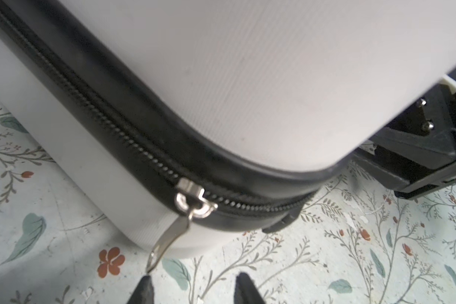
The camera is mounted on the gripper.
Determine whether the gripper is lined up with the silver zipper slider to a tolerance of 2 cm. True or false?
False.
